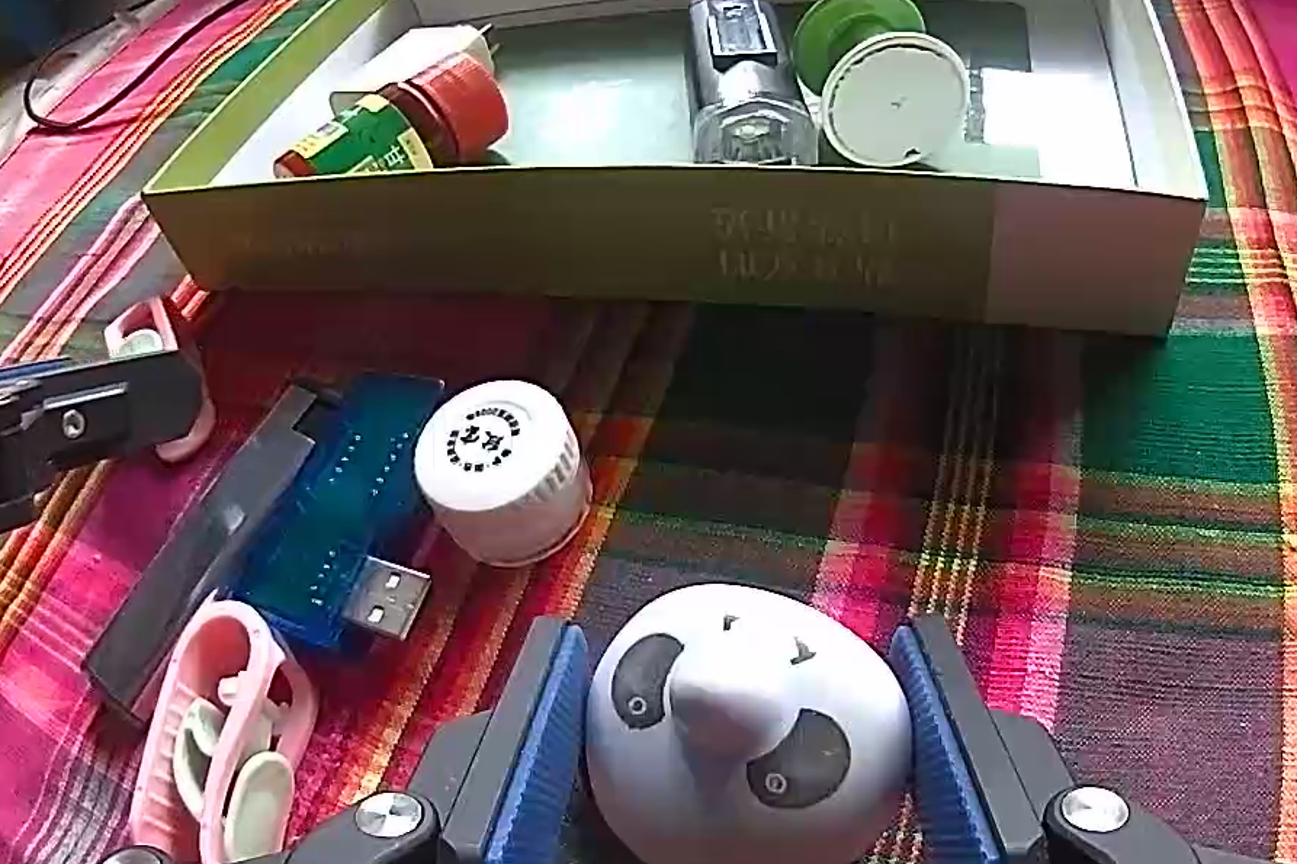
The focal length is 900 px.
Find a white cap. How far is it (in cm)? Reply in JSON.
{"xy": [504, 469], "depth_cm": 13.8}
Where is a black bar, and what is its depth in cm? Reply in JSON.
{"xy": [199, 549], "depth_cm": 14.9}
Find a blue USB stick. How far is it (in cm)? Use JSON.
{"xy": [344, 506], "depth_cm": 14.7}
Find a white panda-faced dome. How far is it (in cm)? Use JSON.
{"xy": [751, 738], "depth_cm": 10.1}
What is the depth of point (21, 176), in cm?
32.2
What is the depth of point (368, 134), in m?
0.191
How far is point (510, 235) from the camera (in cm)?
17.6
